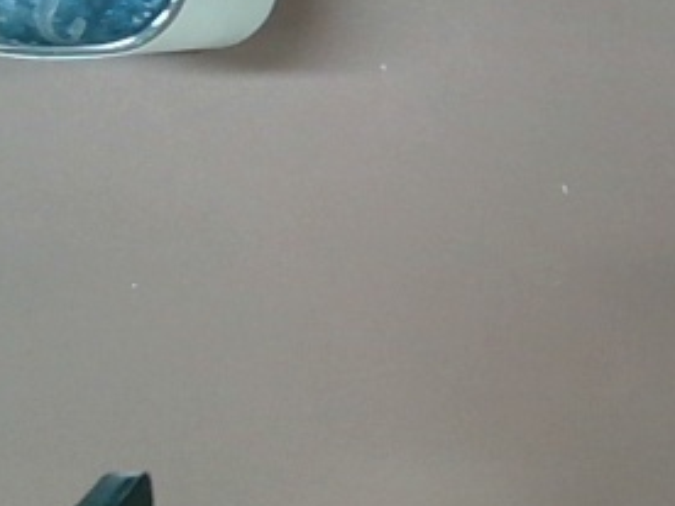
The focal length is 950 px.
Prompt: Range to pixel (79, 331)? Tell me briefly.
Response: From the viewpoint of this photo, pixel (79, 331) is 69.2 centimeters away.

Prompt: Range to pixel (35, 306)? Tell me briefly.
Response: From the viewpoint of this photo, pixel (35, 306) is 69.4 centimeters away.

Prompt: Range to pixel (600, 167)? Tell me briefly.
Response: From the viewpoint of this photo, pixel (600, 167) is 59.1 centimeters away.

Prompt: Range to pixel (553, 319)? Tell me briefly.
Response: From the viewpoint of this photo, pixel (553, 319) is 62.2 centimeters away.

